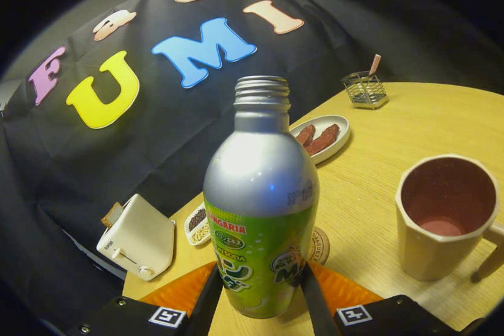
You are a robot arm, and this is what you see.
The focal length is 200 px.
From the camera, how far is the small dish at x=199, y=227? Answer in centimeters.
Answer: approximately 41.4 cm
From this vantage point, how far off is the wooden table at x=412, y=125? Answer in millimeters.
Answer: approximately 295 mm
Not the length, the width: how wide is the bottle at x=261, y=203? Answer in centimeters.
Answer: approximately 5.7 cm
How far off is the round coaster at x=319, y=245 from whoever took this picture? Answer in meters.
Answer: approximately 0.226 m
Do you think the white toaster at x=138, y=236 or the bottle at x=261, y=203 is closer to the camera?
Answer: the bottle
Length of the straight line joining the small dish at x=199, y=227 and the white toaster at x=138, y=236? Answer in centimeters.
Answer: approximately 13.7 cm
